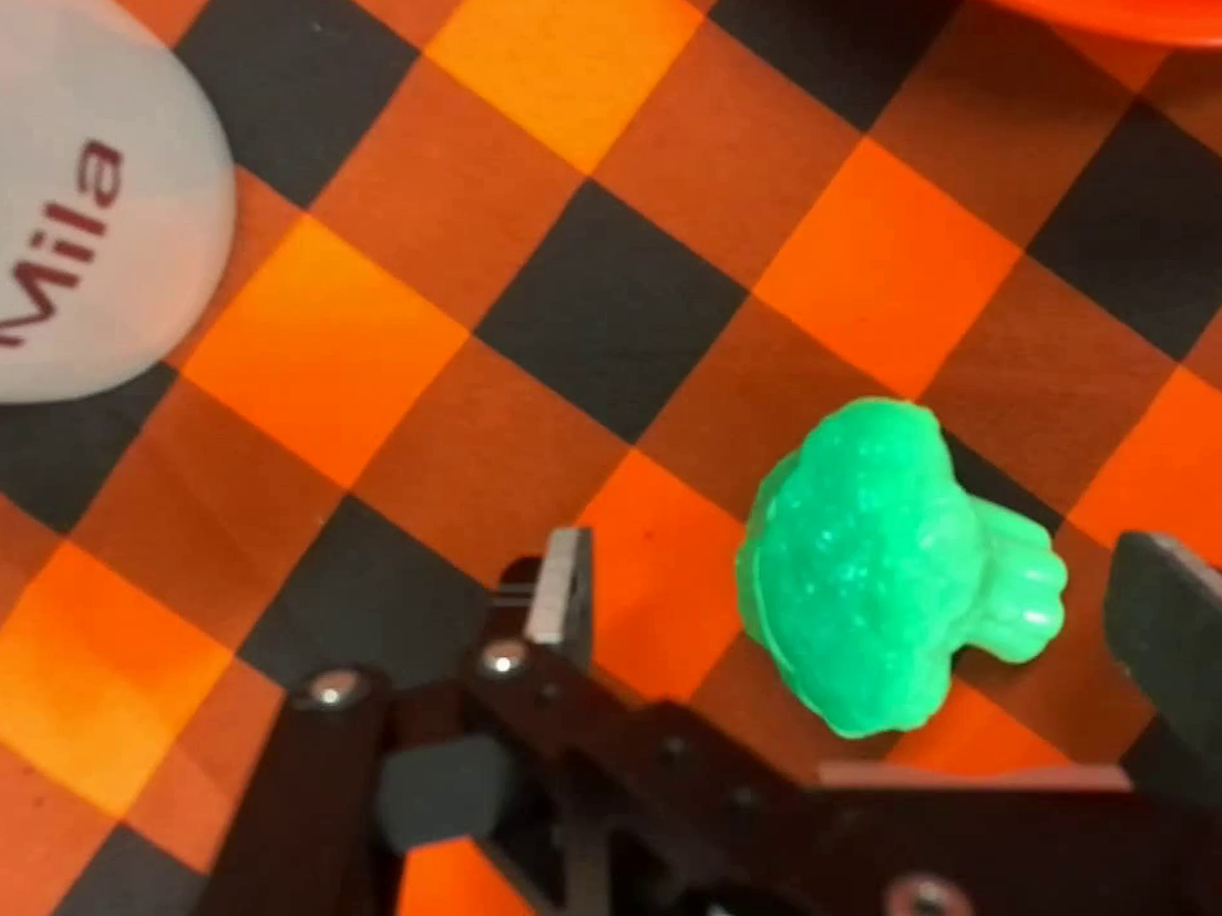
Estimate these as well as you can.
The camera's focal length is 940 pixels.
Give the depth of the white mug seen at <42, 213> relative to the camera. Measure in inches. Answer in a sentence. The estimated depth of the white mug seen at <42, 213> from the camera is 5.3 in.
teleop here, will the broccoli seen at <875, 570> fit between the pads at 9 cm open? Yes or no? yes
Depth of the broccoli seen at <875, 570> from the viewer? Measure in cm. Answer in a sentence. Seen from the camera, the broccoli seen at <875, 570> lies at a depth of 15.7 cm.
